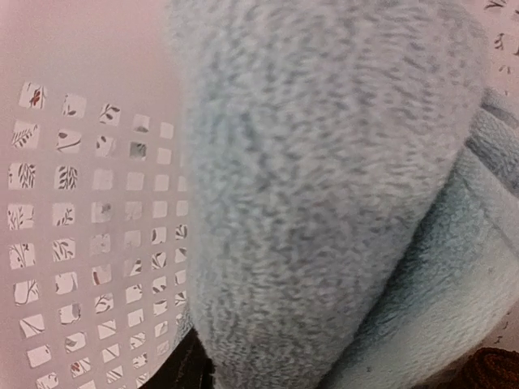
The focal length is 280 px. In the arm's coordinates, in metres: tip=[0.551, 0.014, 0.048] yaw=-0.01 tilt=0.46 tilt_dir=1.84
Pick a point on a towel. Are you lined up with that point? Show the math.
Towel: at (330, 109)
Spot straight below the gripper: (264, 334)
Gap right in the picture ≈ 0.020 m
Gap up in the picture ≈ 0.067 m
Picture right, in the arm's axes = (cos(yaw), sin(yaw)) = (cos(-0.01), sin(-0.01)) = (1.000, -0.010)
Picture up, in the arm's axes = (-sin(yaw), cos(yaw)) = (0.010, 1.000)
Move = gap right × picture right + gap up × picture up = 0.020 × (1.000, -0.010) + 0.067 × (0.010, 1.000) = (0.021, 0.067) m
Target = tip + move = (0.551, 0.014) + (0.021, 0.067) = (0.572, 0.081) m
Length of the move = √(0.021² + 0.067²) = 0.070 m
Lined up (within 0.02 m)? 0.070 ≥ 0.02, so no
